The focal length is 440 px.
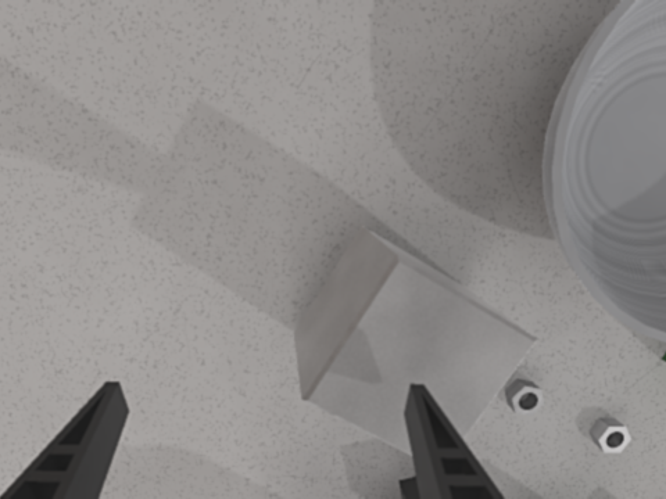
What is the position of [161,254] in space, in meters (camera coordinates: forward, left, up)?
(0.163, 0.066, -0.002)

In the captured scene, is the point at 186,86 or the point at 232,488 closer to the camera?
the point at 186,86

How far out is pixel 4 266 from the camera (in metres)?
0.156

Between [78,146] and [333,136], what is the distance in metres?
0.092

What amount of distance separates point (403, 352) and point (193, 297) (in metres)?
0.086

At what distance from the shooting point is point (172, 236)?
16.2 centimetres

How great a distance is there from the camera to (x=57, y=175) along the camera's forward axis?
152mm

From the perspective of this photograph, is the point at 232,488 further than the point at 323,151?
Yes

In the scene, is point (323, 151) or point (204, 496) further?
point (204, 496)

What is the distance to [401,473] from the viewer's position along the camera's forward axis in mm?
200

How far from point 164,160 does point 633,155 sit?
0.177 meters

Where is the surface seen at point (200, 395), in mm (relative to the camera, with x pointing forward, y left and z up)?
(178, 55, -61)

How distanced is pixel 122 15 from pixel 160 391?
0.142 meters

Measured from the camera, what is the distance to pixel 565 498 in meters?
0.214

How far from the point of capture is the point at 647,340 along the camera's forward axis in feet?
0.658

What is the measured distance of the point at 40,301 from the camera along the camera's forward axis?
0.528 ft

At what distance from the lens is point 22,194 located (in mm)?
152

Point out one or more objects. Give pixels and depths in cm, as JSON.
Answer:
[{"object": "nut", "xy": [526, 404], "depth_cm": 19.6}, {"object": "bowl", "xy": [655, 169], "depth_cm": 17.9}, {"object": "block", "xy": [401, 343], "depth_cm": 12.8}]
